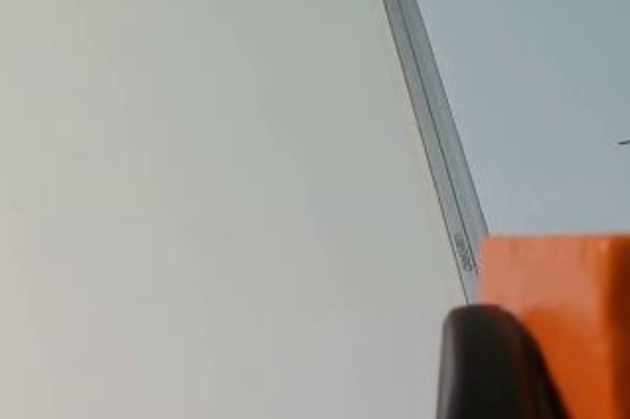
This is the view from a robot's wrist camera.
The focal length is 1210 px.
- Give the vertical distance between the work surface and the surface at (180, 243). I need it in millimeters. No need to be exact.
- It's 0 millimetres up.
